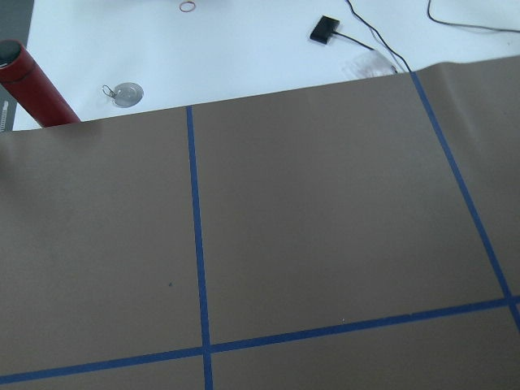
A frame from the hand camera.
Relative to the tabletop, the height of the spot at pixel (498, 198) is 0 inches.
